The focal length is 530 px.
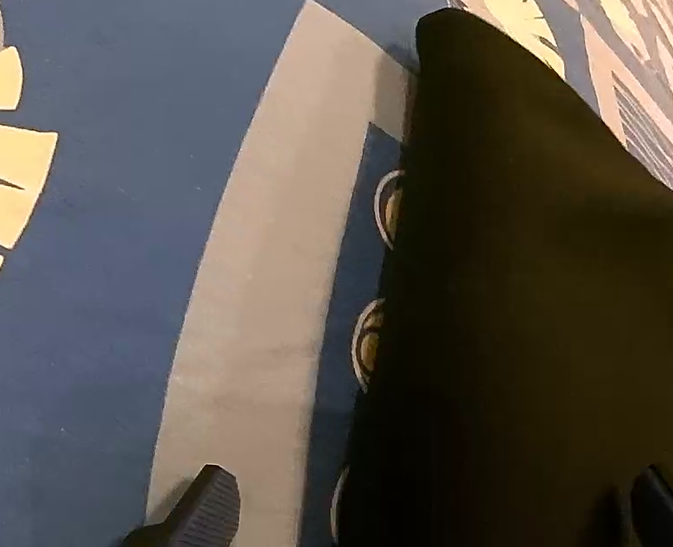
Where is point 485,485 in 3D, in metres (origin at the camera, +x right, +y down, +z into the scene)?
(0.034, 0.049, 0.112)

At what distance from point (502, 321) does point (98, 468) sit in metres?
0.104

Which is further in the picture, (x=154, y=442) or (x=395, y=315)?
(x=395, y=315)

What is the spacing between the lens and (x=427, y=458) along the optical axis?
119 mm

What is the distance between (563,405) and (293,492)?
0.240 ft

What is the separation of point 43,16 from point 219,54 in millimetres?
58

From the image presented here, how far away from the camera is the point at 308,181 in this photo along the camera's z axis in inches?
6.34

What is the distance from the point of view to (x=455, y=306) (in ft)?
0.445

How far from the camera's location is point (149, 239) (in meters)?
0.126

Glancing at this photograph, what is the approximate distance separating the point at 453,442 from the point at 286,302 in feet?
0.190

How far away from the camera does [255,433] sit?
12.7 cm

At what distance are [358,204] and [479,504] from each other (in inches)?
3.91

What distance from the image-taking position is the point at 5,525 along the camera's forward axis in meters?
0.086

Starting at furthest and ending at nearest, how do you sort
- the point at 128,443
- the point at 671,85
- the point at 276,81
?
the point at 671,85 > the point at 276,81 > the point at 128,443

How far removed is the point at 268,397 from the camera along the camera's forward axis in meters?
0.132

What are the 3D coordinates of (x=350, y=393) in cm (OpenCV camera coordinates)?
(0.4, 3.3, 14.6)

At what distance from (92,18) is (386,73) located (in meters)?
0.114

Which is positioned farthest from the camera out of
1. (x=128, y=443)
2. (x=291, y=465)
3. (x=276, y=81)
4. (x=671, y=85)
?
(x=671, y=85)

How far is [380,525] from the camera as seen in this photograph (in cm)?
11.7

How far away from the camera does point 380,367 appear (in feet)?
0.466

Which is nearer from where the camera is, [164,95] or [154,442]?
[154,442]

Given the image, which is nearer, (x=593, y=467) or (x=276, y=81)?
(x=593, y=467)

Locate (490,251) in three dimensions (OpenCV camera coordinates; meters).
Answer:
(0.042, -0.007, 0.141)
